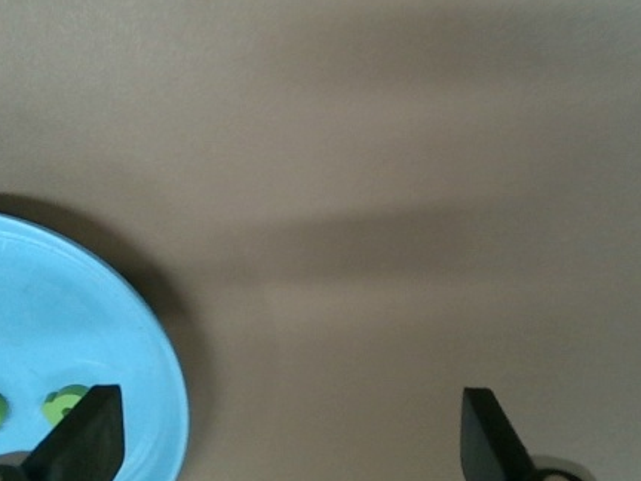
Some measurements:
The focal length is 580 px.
What distance is point x=597, y=23 from the camera at? Tell me briefly.
0.245m or so.
Camera-to-point x=376, y=85 range? Answer in a sentence.
It's roughly 0.253m from the lens.
What depth would a depth sensor at the camera report for the blue plate at pixel x=137, y=426? Tell me briefly.
Approximately 0.306m.
